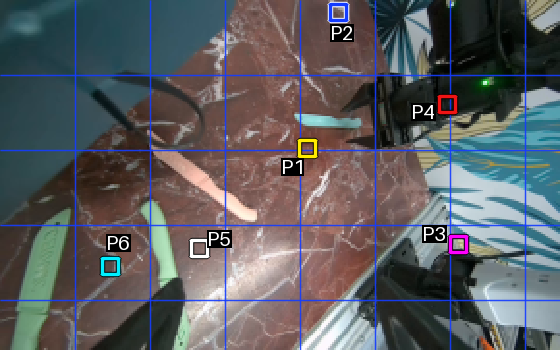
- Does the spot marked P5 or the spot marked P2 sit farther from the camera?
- The spot marked P2.
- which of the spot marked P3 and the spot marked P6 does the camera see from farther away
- The spot marked P3.
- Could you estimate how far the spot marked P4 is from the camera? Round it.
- 24 centimeters.
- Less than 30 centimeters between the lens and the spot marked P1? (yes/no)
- No.
